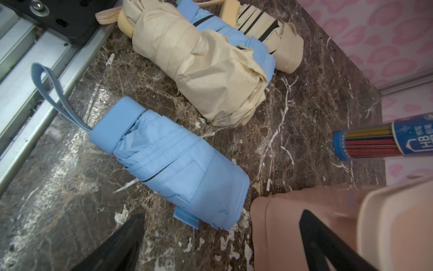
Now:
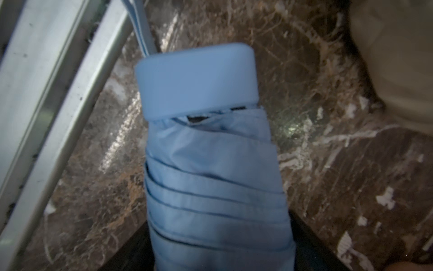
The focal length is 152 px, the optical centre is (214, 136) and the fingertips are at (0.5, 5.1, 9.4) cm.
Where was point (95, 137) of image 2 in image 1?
[35, 164]
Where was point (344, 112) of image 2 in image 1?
[194, 125]
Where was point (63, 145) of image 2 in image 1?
[6, 173]
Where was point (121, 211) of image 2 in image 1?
[55, 214]
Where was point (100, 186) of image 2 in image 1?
[36, 199]
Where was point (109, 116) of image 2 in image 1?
[47, 148]
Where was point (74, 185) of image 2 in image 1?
[13, 202]
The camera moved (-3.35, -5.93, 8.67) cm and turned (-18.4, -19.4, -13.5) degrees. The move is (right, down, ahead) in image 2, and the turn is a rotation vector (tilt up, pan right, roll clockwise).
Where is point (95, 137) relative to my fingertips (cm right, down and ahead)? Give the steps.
In image 1: (35, 164)
Lens distortion: small
Corrected for the turn = (35, 164) rotated by (18.4, 19.4, 13.5) degrees = (126, 86)
Parallax in y = 86 − 137 = -51 px
Pixels from centre = 86 − 136 = -50 px
Depth = (focal length × move down − pixels from centre × move ahead) / parallax = (152 × (-5.93) − (-50) × 8.67) / (-51) = (-901.36 − (-433.5)) / (-51) = -467.86 / (-51) = 9.2 cm
Right of the camera = (x − centre x) × depth / focal length = (95 − 214) × 9.2 / 152 = -7.2 cm
Down from the camera = (y − centre y) × depth / focal length = (137 − 136) × 9.2 / 152 = 0.1 cm
Offset = (right, down, depth) − fingertips = (-7.2, 0.1, 9.2) − (0.5, 5.1, 9.4) = (-7.7, -5.0, -0.2) cm
If I closed now, would that point be between the fingertips? no
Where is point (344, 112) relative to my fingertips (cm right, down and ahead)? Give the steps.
In image 1: (194, 125)
Lens distortion: small
Corrected for the turn = (194, 125) rotated by (18.4, 19.4, 13.5) degrees = (256, 74)
Parallax in x = 256 − 344 = -88 px
Pixels from centre = 256 − 214 = 42 px
Depth = (focal length × move right − pixels from centre × move ahead) / parallax = (152 × (-3.35) − 42 × 8.67) / (-88) = (-509.2 − 364.14) / (-88) = -873.34 / (-88) = 9.9 cm
Right of the camera ≈ 8.5 cm
Down from the camera ≈ -1.4 cm
Offset = (right, down, depth) − fingertips = (8.5, -1.4, 9.9) − (0.5, 5.1, 9.4) = (8.0, -6.5, 0.5) cm
If I closed now, would that point be between the fingertips? no
